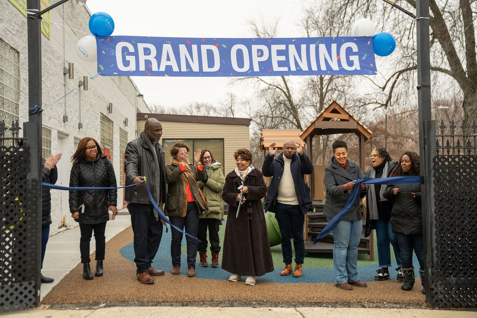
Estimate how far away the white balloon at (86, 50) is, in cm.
512.1
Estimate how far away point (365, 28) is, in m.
5.398
